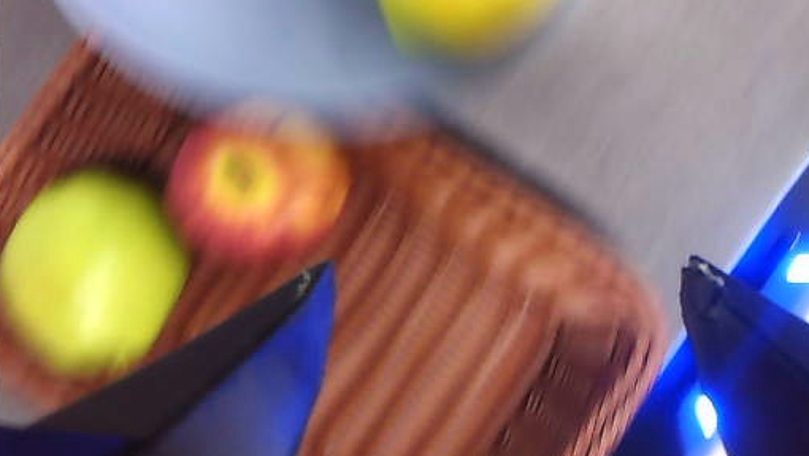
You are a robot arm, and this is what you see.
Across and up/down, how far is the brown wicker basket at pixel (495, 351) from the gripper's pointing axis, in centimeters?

It's 0.7 centimeters to the left and 15.2 centimeters down.

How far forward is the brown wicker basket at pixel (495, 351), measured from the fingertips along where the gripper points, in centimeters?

Approximately 18.2 centimeters.

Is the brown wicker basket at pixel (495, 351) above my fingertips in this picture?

No.

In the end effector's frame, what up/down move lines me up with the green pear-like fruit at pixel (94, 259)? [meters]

It's 0.083 meters down.

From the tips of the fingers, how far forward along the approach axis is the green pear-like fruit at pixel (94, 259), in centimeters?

Looks like 15.2 centimeters.

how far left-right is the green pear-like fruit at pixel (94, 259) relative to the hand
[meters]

Estimate: 0.175 meters to the left.

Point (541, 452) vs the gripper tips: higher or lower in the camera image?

Point (541, 452) is lower in the camera image.

